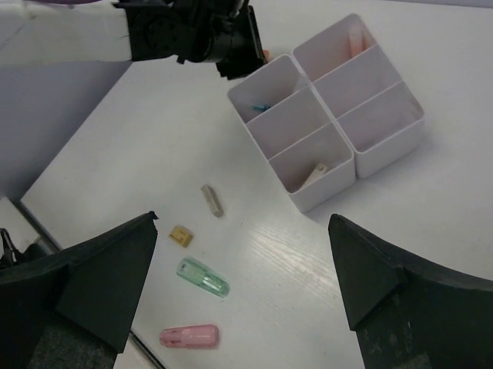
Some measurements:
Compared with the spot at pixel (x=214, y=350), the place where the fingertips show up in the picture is higher.
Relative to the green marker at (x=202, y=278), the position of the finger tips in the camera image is higher.
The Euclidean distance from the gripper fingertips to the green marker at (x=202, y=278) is 0.306 m.
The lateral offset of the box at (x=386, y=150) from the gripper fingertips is 0.169 m to the right.
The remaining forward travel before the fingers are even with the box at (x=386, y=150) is 0.190 m.
